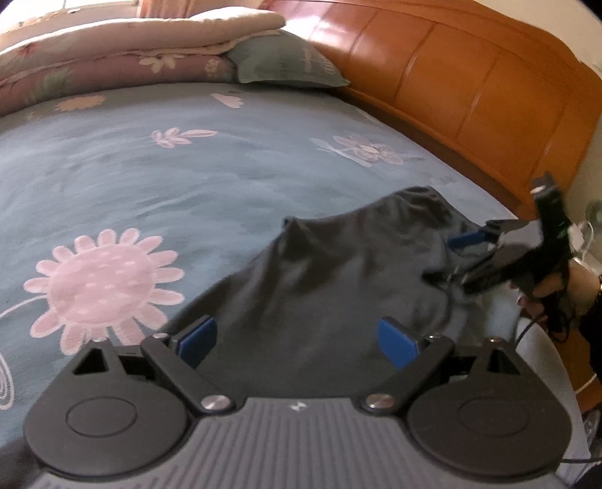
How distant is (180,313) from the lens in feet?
0.559

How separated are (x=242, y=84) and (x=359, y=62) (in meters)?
0.453

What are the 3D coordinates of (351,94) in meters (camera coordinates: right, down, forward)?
(0.199, -0.592, 0.909)

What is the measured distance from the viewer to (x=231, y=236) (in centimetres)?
26.6

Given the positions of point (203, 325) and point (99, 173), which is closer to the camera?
point (203, 325)

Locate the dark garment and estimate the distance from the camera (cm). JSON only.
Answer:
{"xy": [331, 271], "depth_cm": 25.7}

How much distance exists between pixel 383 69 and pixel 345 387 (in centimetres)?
100.8

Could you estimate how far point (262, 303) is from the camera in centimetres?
20.5

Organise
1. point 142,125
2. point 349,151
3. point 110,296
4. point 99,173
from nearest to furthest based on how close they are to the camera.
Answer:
point 110,296, point 99,173, point 142,125, point 349,151

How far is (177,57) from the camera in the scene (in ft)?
2.148

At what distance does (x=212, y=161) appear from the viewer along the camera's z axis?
0.365m

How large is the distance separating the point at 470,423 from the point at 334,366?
0.148m

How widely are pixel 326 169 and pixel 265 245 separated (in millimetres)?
223

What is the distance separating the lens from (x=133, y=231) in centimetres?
23.4

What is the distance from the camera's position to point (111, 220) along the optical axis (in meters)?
0.236

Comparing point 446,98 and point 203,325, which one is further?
point 446,98

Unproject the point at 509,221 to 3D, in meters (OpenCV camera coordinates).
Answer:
(0.273, -0.042, 0.284)

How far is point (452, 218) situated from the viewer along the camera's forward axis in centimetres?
39.6
